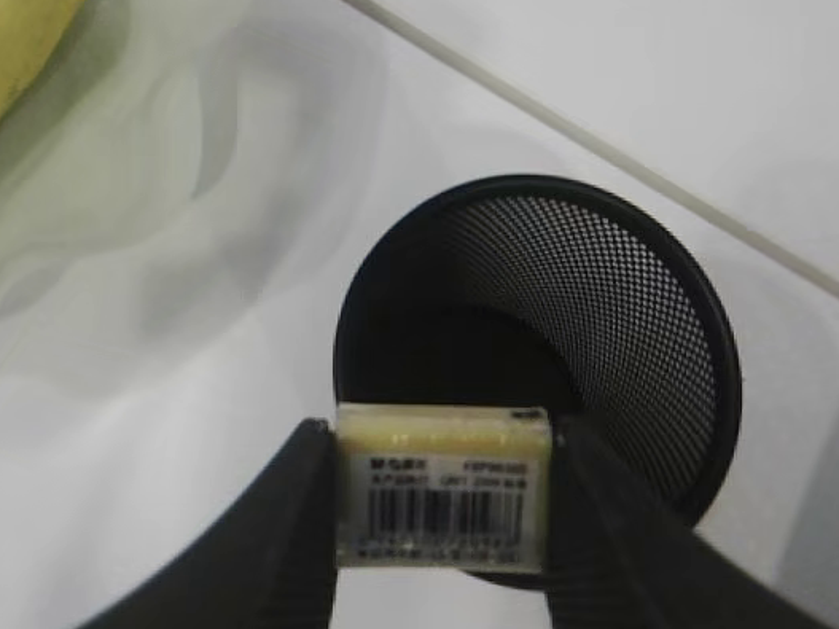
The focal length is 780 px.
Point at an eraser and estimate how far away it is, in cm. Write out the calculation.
Location: (441, 486)
Edge pixels: (438, 568), (443, 407)
Size in the image = sqrt((443 - 438)^2 + (568 - 407)^2) = 161 px
Physical size: about 2.3 cm
Distance from the camera = focal length * physical size / size in the image = 780 * 2.3 / 161 = 11.1 cm
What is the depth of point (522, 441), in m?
0.113
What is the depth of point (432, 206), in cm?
16.3
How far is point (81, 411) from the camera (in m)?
0.240
